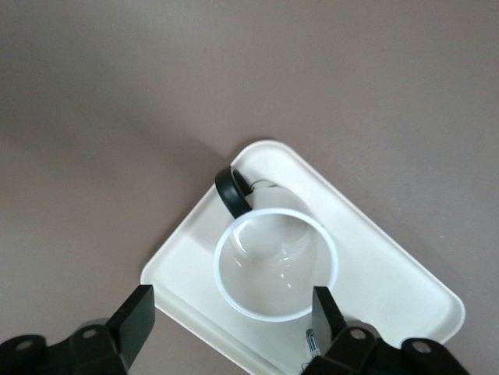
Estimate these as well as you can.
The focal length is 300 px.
For the cup at column 274, row 253, the width is 3.4 in.
Based on the photo, the length of the cup at column 274, row 253 is estimated at 4.9 in.
Measured point to point, the cup at column 274, row 253 and the tray at column 383, row 289 are 5.0 in apart.
